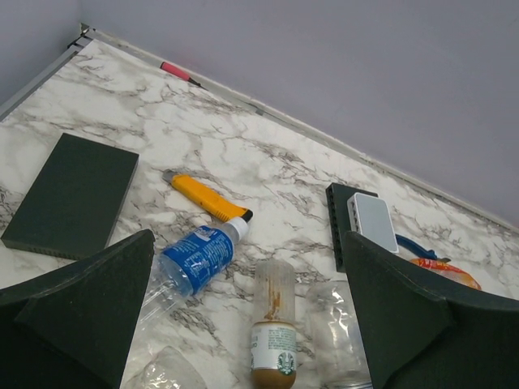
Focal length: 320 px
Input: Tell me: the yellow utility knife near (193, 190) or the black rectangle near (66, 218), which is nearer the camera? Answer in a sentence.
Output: Looking at the yellow utility knife near (193, 190) and the black rectangle near (66, 218), what sits nearer the lens is the black rectangle.
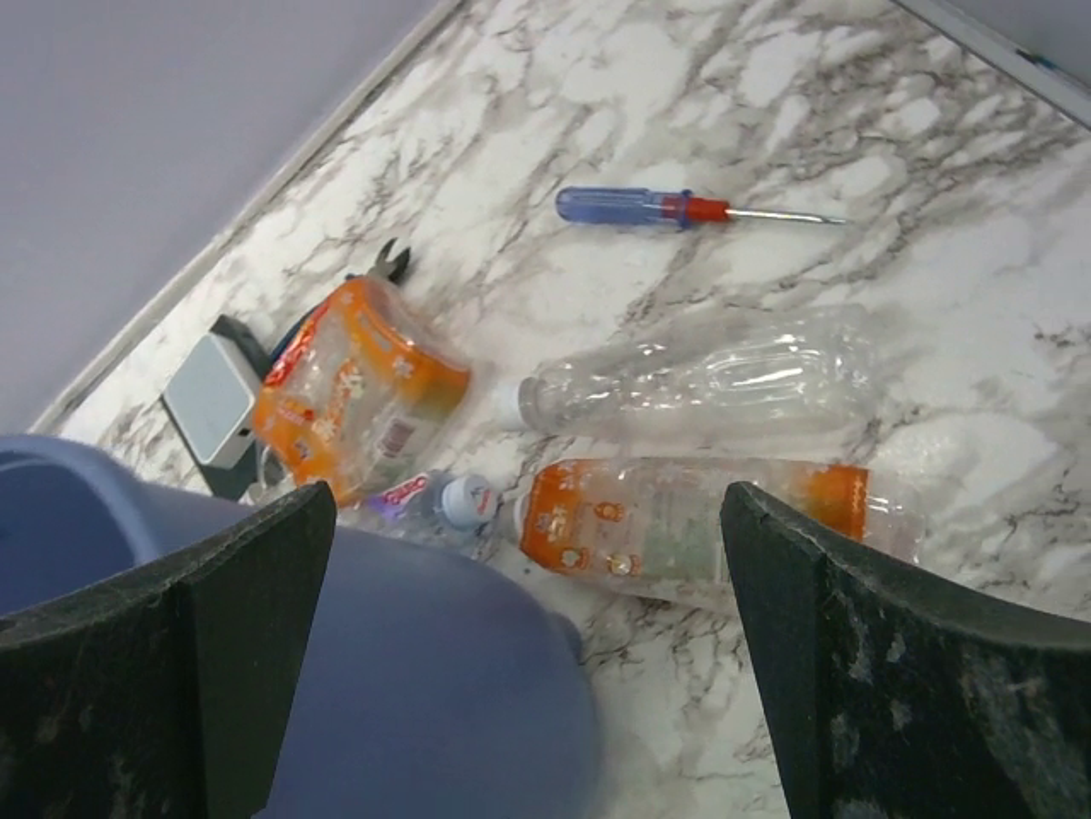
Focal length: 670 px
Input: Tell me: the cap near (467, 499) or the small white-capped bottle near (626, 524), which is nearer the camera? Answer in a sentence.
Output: Looking at the cap near (467, 499) and the small white-capped bottle near (626, 524), what sits nearer the lens is the small white-capped bottle.
